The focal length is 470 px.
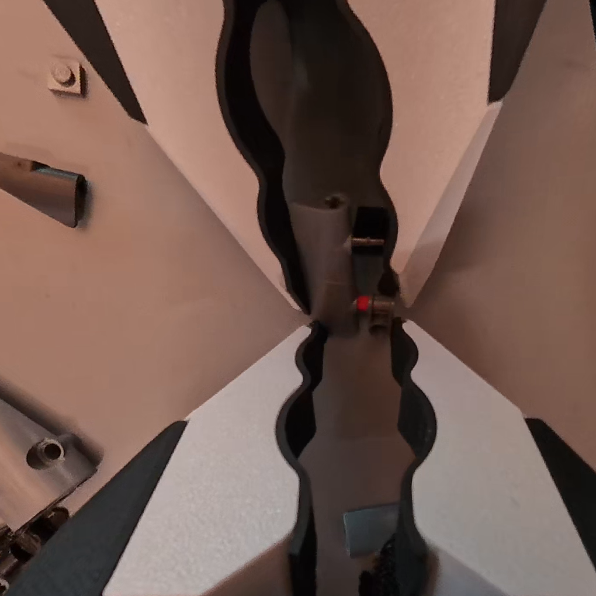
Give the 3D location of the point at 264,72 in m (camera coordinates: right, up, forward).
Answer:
(-0.007, 0.064, 0.155)

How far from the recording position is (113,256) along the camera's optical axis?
15.1 cm

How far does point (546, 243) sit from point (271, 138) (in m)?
0.104

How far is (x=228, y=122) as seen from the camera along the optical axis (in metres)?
0.106

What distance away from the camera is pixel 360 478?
0.156 metres

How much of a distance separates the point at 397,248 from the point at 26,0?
0.391 feet

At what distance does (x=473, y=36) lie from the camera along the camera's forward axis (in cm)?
8.4

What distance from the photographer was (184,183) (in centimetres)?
15.3

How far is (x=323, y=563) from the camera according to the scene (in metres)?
0.155

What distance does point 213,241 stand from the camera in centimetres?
15.4

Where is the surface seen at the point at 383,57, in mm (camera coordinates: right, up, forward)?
(16, 41, 90)

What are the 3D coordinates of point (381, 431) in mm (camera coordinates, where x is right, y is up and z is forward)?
(30, -48, 157)

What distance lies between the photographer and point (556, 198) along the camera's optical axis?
0.531 feet

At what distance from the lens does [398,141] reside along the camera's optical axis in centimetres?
9.9
